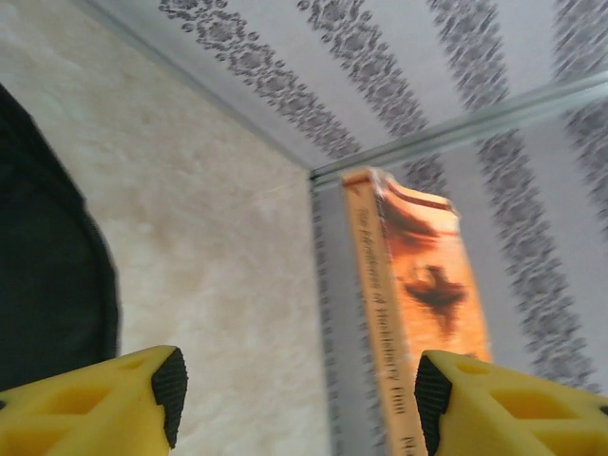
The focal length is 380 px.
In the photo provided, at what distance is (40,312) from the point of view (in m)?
0.19

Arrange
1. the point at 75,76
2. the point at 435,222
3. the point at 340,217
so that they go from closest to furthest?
the point at 435,222
the point at 75,76
the point at 340,217

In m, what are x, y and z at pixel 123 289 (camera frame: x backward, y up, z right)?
(-0.351, -0.055, -0.165)

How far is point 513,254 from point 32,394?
0.67 meters

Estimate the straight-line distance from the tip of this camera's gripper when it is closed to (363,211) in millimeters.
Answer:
117

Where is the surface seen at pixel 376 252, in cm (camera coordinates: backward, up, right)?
(-19.0, -1.1, 4.0)

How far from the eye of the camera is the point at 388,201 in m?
0.20

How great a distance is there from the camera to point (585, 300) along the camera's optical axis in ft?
1.76

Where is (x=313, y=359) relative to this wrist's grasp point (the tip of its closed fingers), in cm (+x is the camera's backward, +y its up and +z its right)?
(-51.5, -17.5, 2.6)

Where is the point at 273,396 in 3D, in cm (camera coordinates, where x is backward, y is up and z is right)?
(-49.8, -22.1, -3.3)

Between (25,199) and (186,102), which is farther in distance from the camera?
(186,102)

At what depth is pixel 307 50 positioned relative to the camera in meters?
0.51

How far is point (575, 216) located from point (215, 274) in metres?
0.54

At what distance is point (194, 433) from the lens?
0.38m

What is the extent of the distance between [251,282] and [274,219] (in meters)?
0.13

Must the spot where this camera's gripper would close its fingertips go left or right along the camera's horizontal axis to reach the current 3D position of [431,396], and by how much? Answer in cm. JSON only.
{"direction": "right", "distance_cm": 3.0}

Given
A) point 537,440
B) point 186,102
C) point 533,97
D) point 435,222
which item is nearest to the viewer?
point 537,440

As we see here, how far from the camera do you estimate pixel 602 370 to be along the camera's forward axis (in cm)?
50.7

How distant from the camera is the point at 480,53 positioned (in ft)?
1.75

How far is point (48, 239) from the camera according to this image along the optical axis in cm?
20.4

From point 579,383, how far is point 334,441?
1.255 ft

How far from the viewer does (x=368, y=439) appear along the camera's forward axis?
648mm

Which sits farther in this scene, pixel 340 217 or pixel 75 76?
pixel 340 217

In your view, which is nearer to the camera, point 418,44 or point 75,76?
point 75,76

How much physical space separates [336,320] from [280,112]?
405 mm

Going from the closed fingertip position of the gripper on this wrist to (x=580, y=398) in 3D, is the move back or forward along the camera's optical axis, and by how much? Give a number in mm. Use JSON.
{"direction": "back", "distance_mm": 27}

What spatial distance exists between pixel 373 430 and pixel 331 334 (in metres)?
0.18
